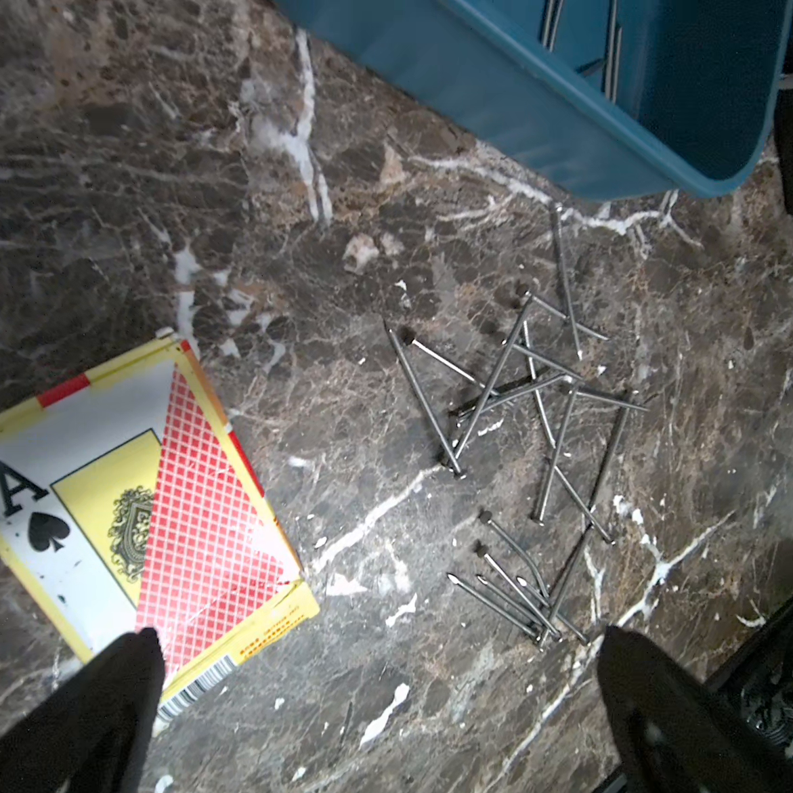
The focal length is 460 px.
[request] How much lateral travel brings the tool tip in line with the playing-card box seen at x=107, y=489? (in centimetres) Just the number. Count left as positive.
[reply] +7.9
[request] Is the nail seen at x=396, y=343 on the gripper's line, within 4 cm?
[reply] yes
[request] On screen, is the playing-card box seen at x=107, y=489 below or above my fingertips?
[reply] above
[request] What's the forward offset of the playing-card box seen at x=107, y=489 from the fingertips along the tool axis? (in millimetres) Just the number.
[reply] 44
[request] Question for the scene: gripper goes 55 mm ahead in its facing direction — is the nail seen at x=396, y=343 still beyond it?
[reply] yes
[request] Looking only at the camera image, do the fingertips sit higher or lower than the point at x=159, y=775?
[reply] higher
